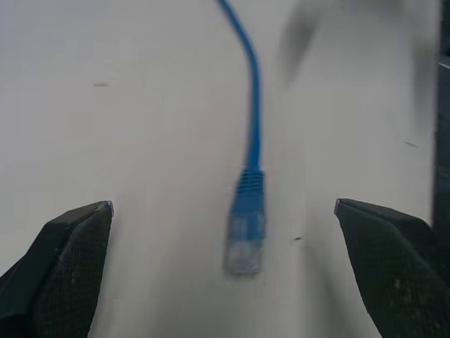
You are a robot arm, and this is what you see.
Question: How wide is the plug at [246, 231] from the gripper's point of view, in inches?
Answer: 0.5 inches or so.

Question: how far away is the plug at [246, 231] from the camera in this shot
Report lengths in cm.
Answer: 12.2 centimeters or so.

